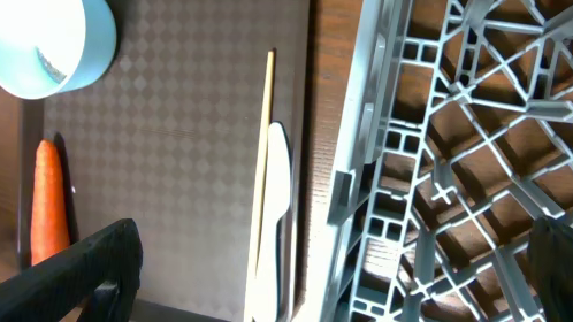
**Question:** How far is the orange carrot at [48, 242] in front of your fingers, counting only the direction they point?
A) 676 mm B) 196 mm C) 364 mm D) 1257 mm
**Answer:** B

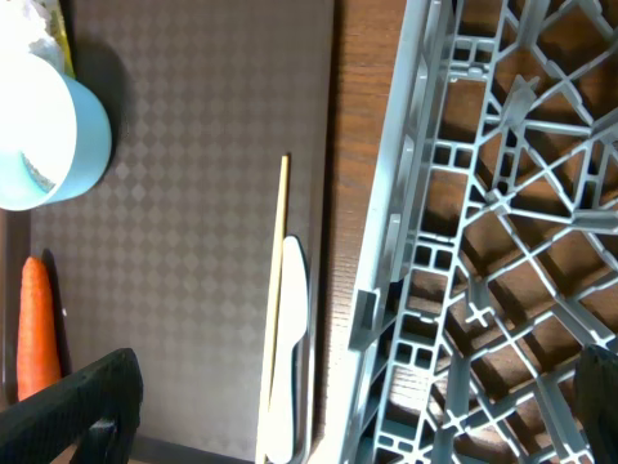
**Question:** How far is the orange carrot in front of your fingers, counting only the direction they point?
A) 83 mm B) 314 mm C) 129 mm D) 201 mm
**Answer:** D

